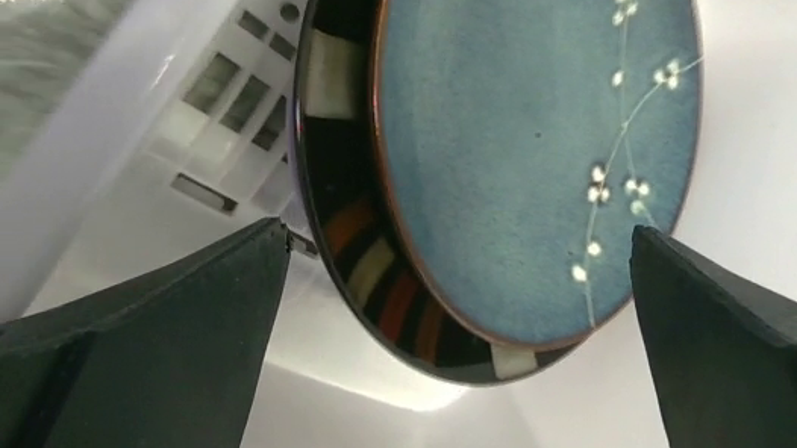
Please report the distance between the fingertips and the dark plate seen at (379, 283).
6.5 cm

Please report the distance between the fingertips and the blue plate seen at (537, 70).
12.2 cm

